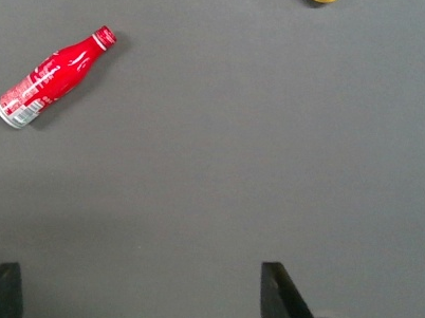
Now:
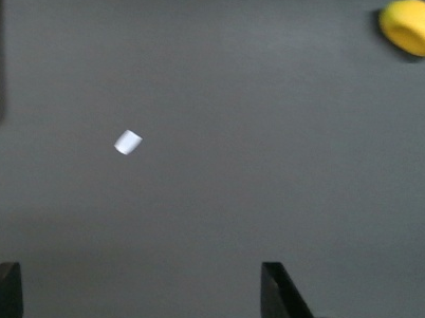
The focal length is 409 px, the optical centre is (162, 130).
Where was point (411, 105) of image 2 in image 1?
[311, 45]
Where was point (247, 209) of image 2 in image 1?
[166, 133]
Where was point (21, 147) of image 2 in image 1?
out of view
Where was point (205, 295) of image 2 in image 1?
[129, 205]
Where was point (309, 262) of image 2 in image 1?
[217, 179]
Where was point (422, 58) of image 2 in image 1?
[321, 4]
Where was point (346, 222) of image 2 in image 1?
[250, 146]
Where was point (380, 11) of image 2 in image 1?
out of view
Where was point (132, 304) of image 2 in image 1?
[67, 212]
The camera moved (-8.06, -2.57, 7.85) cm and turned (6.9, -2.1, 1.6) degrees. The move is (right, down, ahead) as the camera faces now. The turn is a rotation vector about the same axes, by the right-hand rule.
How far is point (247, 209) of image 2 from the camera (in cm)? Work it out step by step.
Match in image 1: (166, 133)
Lens distortion: small
Without the rotation = (166, 133) rotated by (-6.9, 2.1, -1.6) degrees = (182, 182)
Parallax in x = 182 - 247 = -65 px
Pixels from centre = 182 - 162 = 20 px
Depth = (focal length * move right - pixels from centre * move ahead) / parallax = (409 * (-8.06) - 20 * 7.85) / (-65) = (-3296.54 - 157) / (-65) = -3453.54 / (-65) = 53.1 cm
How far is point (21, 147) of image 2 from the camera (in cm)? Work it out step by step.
Match in image 1: out of view, so can't triangulate
Depth: about 52.8 cm
